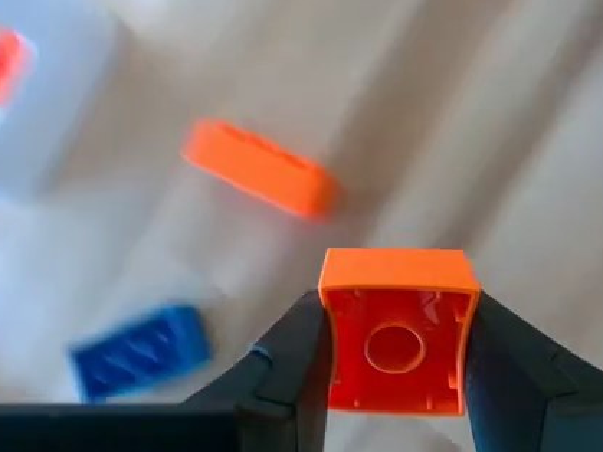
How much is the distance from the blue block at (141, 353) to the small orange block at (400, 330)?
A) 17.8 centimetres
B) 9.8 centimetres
A) 17.8 centimetres
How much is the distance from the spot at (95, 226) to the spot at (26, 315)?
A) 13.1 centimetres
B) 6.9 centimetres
B) 6.9 centimetres
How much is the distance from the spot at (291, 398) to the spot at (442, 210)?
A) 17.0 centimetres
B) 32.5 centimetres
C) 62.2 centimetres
A) 17.0 centimetres
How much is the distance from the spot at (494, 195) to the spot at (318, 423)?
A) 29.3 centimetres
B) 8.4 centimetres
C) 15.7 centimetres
C) 15.7 centimetres
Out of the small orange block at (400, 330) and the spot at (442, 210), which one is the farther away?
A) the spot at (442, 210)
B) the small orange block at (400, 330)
A) the spot at (442, 210)
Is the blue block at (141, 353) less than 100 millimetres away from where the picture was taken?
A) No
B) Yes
A) No
